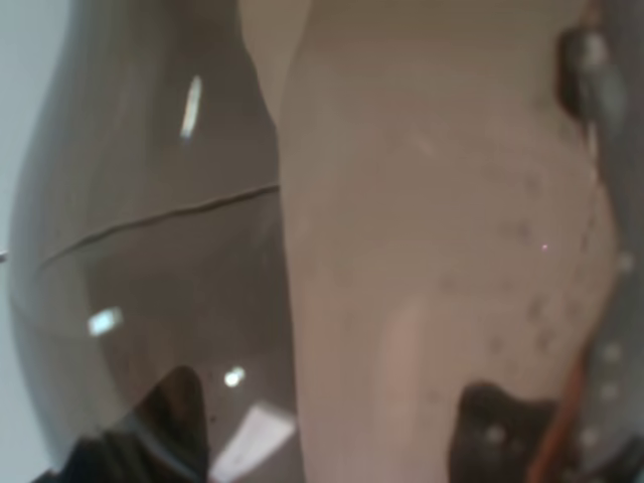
range to the surface at column 25, row 431: 42 centimetres
depth at the surface at column 20, row 392: 43 centimetres
